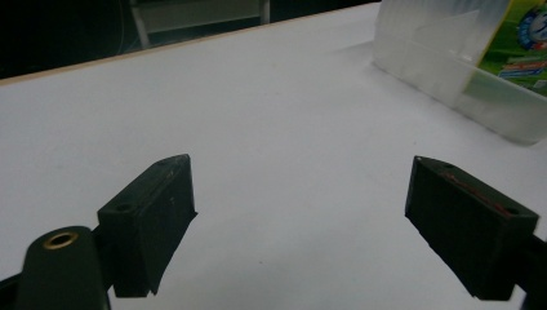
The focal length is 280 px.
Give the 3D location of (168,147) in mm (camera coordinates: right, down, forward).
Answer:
(-109, -8, 289)

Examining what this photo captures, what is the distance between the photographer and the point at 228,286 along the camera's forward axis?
0.621ft

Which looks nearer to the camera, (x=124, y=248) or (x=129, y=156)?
(x=124, y=248)

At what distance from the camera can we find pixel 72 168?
25.6cm

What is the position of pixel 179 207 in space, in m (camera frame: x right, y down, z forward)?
(-0.030, 0.017, 0.089)

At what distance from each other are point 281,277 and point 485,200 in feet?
0.501

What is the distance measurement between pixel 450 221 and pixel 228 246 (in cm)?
16.4

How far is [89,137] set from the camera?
0.302m

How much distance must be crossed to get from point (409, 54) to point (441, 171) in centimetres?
33.2

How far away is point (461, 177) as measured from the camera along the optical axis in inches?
3.22

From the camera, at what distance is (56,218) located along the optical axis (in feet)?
0.673

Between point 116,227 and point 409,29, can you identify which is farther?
point 409,29

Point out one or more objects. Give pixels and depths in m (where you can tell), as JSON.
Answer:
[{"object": "container", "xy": [437, 63], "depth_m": 0.333}, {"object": "pouch", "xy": [523, 39]}]

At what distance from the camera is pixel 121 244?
0.215 feet

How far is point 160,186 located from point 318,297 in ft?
0.499

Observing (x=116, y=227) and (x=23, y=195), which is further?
(x=23, y=195)

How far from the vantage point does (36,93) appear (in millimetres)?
328

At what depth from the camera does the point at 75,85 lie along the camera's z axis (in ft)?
1.199
